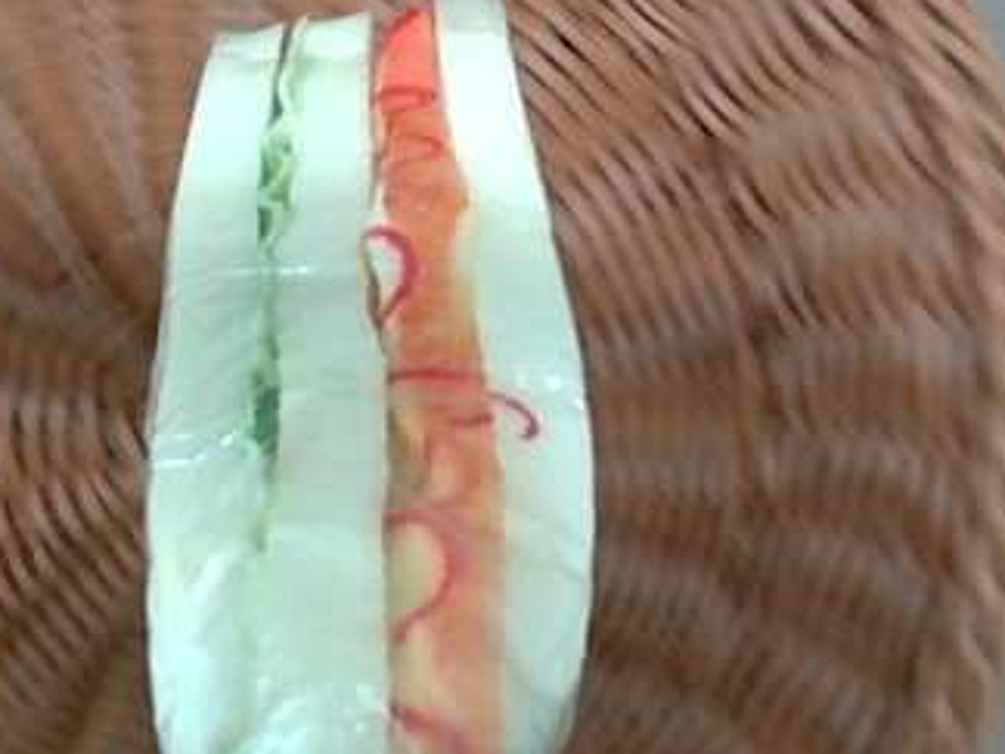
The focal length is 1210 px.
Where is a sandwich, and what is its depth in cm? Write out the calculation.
Position in the image: (364, 466)
Opposite edges: (147, 519), (594, 519)
Span in the image = 594 - 147 = 447 px
Real span ~ 4.7 cm
Distance = focal length * real span / span in the image = 1210 * 4.7 / 447 = 12.7 cm
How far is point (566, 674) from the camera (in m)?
0.121
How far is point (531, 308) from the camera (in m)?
0.141
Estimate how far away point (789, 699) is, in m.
0.234
